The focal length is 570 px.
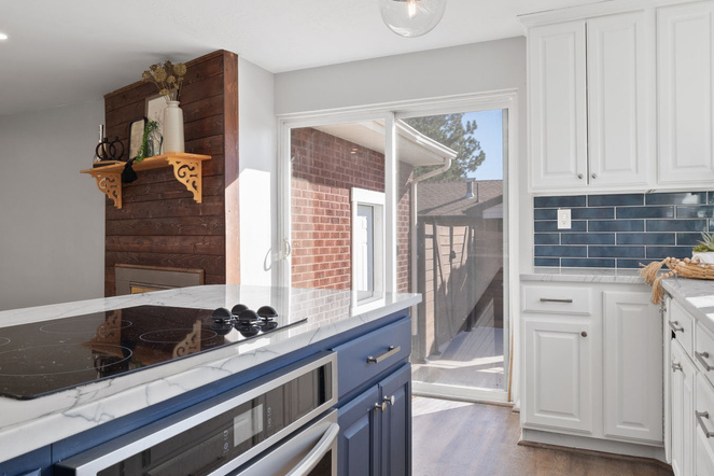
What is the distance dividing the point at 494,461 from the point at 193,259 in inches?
92.0

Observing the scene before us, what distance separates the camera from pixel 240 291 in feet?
6.76

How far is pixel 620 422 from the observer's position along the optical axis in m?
2.77

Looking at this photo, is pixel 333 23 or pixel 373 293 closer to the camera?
pixel 373 293

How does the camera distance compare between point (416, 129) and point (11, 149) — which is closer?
point (416, 129)

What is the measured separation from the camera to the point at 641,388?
2.73 m

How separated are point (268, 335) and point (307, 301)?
58cm

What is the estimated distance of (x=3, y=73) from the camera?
4.10 metres

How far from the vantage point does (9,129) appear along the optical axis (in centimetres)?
546

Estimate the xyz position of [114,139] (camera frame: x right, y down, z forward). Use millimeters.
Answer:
(-1844, -751, 4226)

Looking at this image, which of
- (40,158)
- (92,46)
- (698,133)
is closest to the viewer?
(698,133)

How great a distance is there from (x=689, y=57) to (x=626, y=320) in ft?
4.32

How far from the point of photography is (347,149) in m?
4.15

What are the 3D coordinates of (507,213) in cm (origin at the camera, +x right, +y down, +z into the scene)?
(95, -15, 359)

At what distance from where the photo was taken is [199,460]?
896mm

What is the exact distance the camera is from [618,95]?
2910 mm

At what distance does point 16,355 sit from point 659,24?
309 cm

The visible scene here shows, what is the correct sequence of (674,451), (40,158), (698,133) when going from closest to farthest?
(674,451) < (698,133) < (40,158)

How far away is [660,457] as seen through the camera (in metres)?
2.75

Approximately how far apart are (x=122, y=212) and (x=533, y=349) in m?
3.32

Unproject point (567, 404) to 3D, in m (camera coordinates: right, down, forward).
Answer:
(1.04, 0.83, 2.87)

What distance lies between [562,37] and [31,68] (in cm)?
357

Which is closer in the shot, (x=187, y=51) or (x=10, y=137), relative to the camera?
(x=187, y=51)
